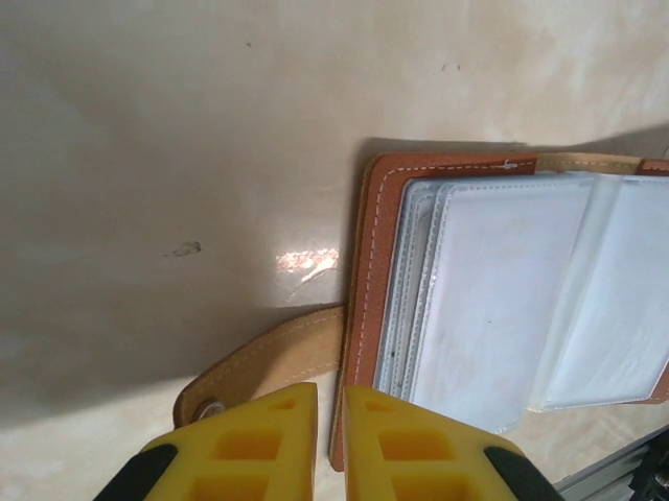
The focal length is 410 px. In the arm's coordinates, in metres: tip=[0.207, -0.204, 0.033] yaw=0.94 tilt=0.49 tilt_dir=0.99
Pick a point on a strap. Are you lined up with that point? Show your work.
Strap: pixel (268, 364)
Going straight down, the gripper lands at: (295, 354)
Gap right in the image ≈ -0.007 m
Gap up in the image ≈ 0.000 m
Image right, in the arm's axes = (cos(yaw), sin(yaw)) = (cos(0.94), sin(0.94)) = (0.590, 0.808)
Image up, in the arm's axes = (-sin(yaw), cos(yaw)) = (-0.808, 0.590)
Move = gap right × image right + gap up × image up = -0.007 × (0.590, 0.808) + 0.000 × (-0.808, 0.590) = (-0.004, -0.006) m
Target = tip + move = (0.207, -0.204) + (-0.004, -0.006) = (0.203, -0.210) m
Length of the move = √((-0.004)² + (-0.006)²) = 0.007 m
Lined up (within 0.02 m)? 0.007 < 0.02, so yes
